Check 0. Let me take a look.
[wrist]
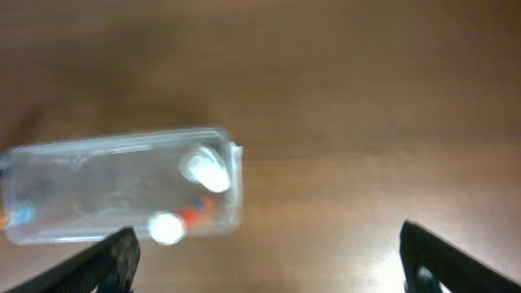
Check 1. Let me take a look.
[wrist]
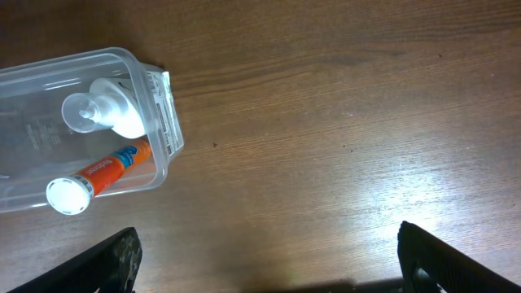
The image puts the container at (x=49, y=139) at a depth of 14.0 inches.
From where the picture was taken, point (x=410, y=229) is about 3.4 inches away.
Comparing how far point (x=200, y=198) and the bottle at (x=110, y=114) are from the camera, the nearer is the bottle at (x=110, y=114).
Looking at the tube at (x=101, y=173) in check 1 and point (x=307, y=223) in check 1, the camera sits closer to the tube at (x=101, y=173) in check 1.
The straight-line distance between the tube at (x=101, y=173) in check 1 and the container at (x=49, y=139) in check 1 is 7.0 inches.
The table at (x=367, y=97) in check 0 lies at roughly 16.1 inches from the camera.
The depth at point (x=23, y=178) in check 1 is 14.6 inches.
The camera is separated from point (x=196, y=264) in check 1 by 15.4 inches.
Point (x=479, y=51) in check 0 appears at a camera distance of 15.6 inches.
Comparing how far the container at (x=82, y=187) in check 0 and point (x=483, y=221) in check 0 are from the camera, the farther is the container at (x=82, y=187) in check 0.
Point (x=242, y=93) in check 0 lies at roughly 17.0 inches from the camera.
